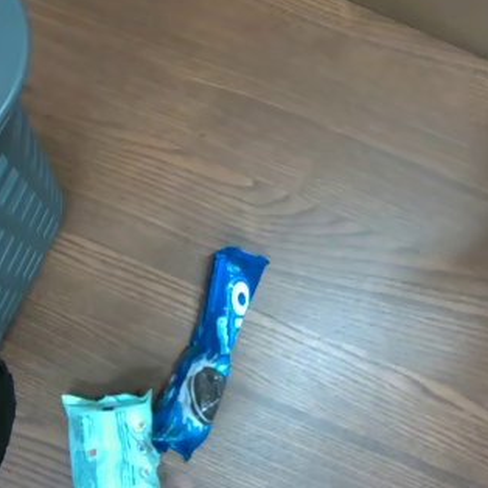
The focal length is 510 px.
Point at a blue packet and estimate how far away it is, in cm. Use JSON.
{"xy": [193, 395], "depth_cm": 43.0}
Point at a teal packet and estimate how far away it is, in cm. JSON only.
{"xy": [109, 423], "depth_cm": 41.2}
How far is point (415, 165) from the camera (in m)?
0.552
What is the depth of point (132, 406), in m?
0.417
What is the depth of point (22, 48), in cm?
23.2
